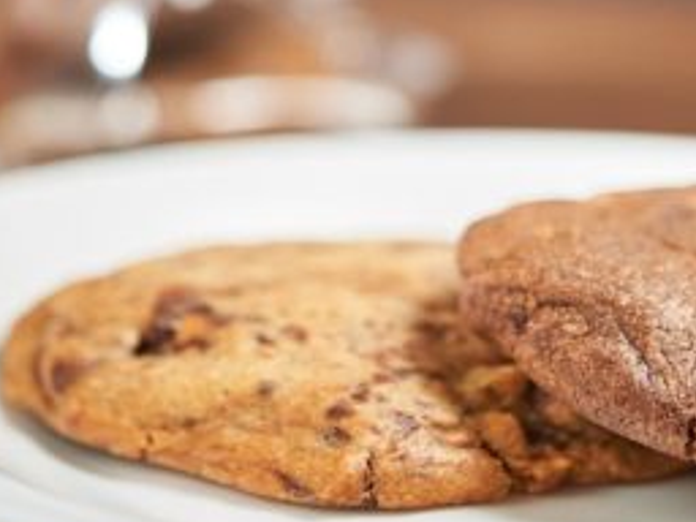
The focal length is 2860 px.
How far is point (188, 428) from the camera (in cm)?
33.0
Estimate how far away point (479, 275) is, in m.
0.332
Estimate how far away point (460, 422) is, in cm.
33.1
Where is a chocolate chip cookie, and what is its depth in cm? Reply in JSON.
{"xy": [305, 379], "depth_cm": 33.3}
